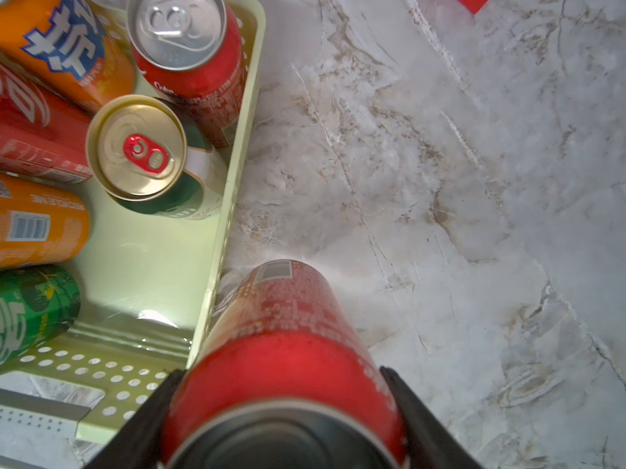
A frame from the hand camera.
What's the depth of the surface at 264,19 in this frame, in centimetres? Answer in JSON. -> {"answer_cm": 17.5}
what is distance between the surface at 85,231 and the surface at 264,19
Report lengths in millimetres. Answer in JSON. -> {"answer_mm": 224}
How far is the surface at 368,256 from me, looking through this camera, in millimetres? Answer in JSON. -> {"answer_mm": 273}
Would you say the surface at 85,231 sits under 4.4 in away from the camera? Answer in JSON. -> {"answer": false}
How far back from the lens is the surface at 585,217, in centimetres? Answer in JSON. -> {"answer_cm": 30.7}
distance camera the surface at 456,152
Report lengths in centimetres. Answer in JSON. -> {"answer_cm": 28.7}
